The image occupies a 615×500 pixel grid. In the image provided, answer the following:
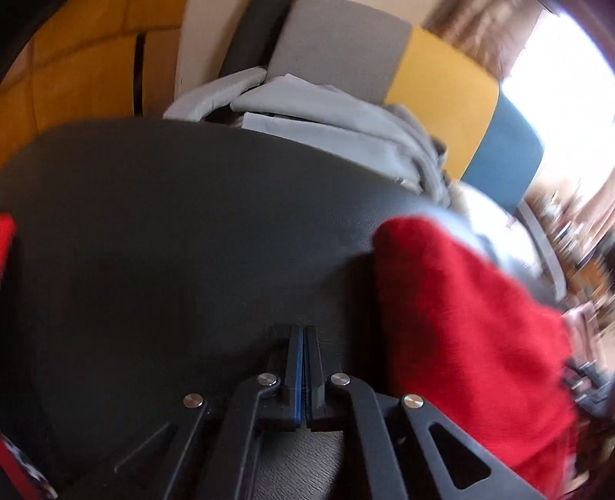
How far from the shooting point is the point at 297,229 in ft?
0.59

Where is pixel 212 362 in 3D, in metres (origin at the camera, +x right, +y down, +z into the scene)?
(-0.047, 0.049, 0.111)

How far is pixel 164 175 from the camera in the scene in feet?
0.57

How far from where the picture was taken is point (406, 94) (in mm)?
524

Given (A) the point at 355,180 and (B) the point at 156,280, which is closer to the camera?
(B) the point at 156,280

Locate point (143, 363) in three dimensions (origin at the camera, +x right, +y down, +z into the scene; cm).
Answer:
(-8.3, 5.0, 9.7)

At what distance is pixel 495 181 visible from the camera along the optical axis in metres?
0.64

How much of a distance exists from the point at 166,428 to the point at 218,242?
0.397 feet

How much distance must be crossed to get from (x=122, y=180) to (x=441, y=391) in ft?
0.92

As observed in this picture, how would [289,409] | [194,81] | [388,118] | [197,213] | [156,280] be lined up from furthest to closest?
[194,81] → [388,118] → [197,213] → [156,280] → [289,409]

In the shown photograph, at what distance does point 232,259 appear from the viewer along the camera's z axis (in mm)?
149

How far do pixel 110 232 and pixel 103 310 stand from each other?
0.06 meters

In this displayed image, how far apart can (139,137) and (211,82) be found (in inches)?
12.47

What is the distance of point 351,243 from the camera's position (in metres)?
0.19

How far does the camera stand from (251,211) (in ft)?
0.58

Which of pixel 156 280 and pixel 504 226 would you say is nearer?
pixel 156 280

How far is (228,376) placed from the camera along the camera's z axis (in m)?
0.11

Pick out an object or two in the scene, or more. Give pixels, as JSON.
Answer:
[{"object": "sweater", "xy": [461, 327]}]
